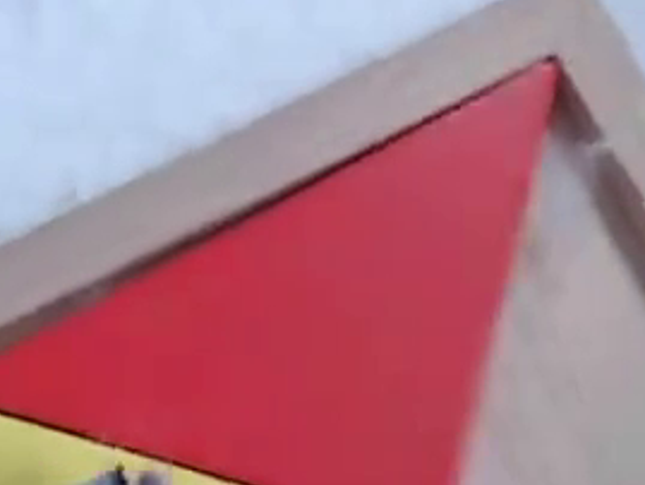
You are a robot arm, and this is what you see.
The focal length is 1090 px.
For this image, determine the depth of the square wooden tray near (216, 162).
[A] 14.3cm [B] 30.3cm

[A]

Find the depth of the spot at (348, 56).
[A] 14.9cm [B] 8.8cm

[A]

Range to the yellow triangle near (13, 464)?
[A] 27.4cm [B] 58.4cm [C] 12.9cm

[C]

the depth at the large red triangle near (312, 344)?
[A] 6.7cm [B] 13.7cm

[B]

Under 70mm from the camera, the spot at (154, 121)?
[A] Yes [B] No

[B]

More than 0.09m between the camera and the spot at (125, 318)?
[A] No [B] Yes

[B]

